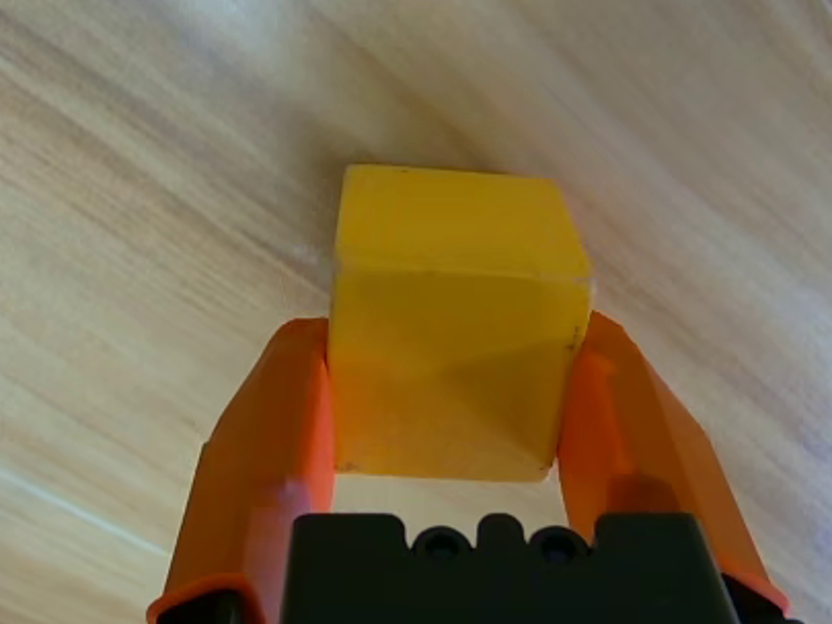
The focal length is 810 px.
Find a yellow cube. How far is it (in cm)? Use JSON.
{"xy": [461, 298], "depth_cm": 12.0}
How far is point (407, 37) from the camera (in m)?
0.139
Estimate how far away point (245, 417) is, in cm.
11.2
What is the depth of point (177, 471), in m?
0.199
